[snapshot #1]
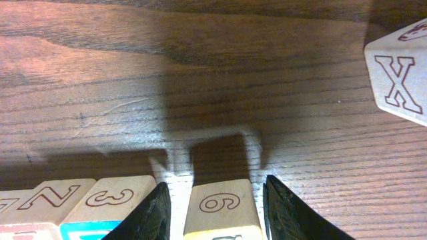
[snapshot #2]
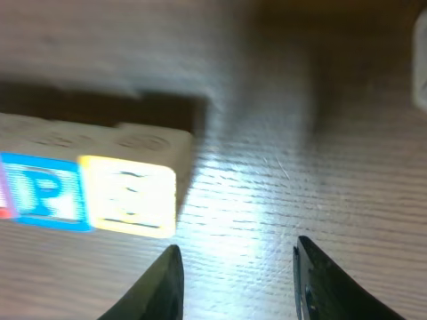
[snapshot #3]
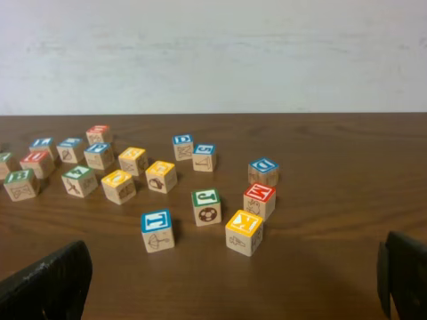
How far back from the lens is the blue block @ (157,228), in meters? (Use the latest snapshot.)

About 0.299 m from the camera.

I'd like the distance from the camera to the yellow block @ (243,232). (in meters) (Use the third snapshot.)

The yellow block @ (243,232) sits about 0.287 m away.

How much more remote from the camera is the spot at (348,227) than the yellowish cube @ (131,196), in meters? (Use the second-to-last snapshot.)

Around 0.030 m deeper.

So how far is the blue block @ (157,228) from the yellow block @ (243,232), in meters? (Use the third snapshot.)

0.088 m

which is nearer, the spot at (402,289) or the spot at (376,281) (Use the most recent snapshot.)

That's the spot at (402,289).

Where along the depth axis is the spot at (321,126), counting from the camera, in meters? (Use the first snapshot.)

Somewhere near 0.098 m.

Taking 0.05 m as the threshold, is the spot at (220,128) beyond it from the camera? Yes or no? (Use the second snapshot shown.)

Yes.

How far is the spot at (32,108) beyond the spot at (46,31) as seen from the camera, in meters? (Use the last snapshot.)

0.093 m.

